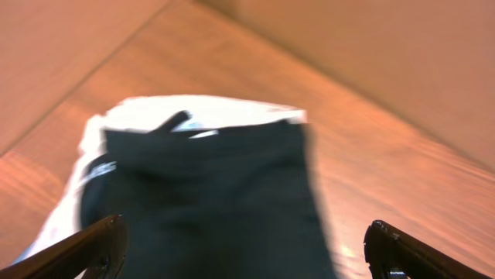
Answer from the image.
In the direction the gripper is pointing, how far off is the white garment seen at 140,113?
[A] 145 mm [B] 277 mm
B
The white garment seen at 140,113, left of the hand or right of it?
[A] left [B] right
A
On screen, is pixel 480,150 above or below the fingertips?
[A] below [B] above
B
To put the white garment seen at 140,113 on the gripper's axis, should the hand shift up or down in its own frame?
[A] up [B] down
B
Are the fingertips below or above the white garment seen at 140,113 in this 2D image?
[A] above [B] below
B
